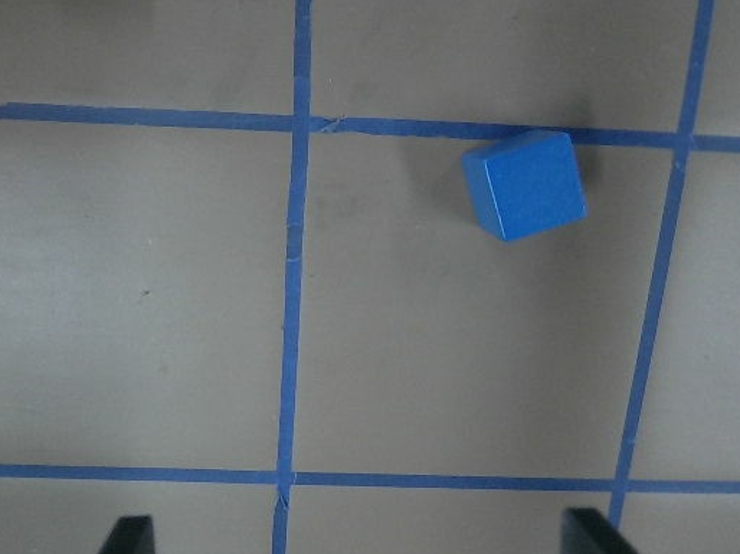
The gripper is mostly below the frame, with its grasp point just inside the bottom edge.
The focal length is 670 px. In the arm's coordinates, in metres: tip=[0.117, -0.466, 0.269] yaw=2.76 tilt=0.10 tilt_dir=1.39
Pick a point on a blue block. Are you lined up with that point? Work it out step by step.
Blue block: pixel (523, 179)
Spot straight below the gripper: (314, 294)
Gap right in the picture ≈ 0.115 m
Gap up in the picture ≈ 0.074 m
Picture right, in the arm's axes = (cos(yaw), sin(yaw)) = (cos(2.76), sin(2.76)) = (-0.928, 0.372)
Picture up, in the arm's axes = (-sin(yaw), cos(yaw)) = (-0.372, -0.928)
Move = gap right × picture right + gap up × picture up = 0.115 × (-0.928, 0.372) + 0.074 × (-0.372, -0.928) = (-0.134, -0.026) m
New position = tip + move = (0.117, -0.466) + (-0.134, -0.026) = (-0.017, -0.492) m
Distance to move = √((-0.134)² + (-0.026)²) = 0.136 m
Lined up (within 0.02 m)? 0.136 ≥ 0.02, so no
